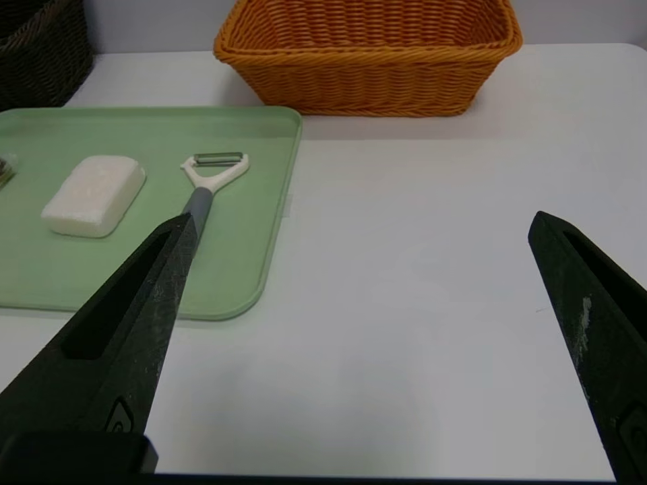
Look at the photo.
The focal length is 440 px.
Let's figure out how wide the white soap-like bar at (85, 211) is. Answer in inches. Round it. Approximately 3 in
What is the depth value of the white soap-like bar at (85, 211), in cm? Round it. Approximately 37 cm
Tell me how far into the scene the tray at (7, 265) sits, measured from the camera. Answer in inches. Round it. Approximately 15 in
